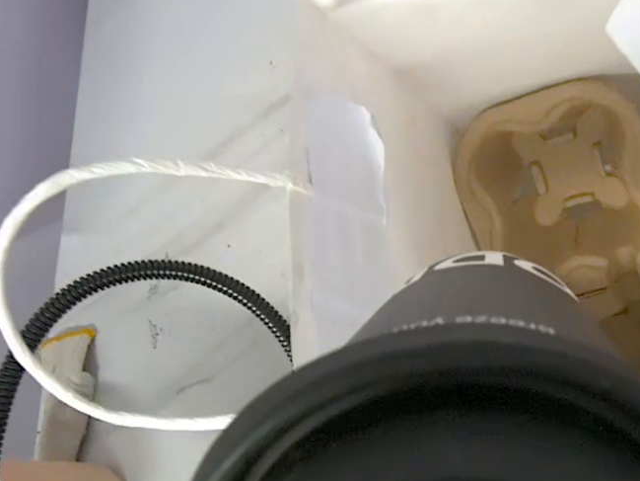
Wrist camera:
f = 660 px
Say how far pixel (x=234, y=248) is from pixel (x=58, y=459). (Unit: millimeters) 285 millimeters
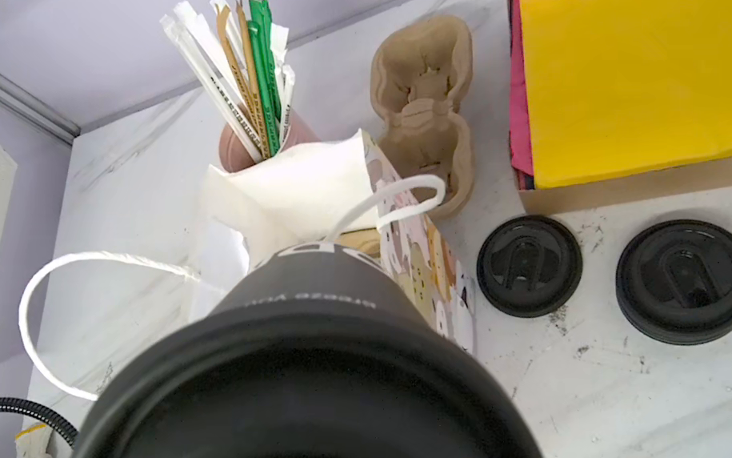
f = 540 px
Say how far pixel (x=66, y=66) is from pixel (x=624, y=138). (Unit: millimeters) 782 millimeters
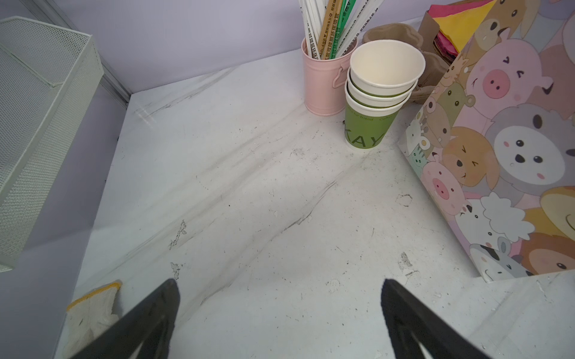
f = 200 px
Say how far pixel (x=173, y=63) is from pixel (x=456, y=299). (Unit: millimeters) 733 millimeters
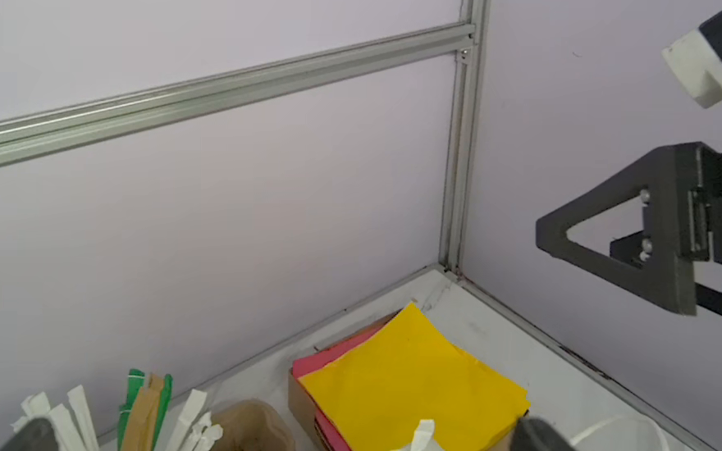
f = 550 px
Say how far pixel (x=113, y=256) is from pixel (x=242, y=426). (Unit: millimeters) 240 millimeters
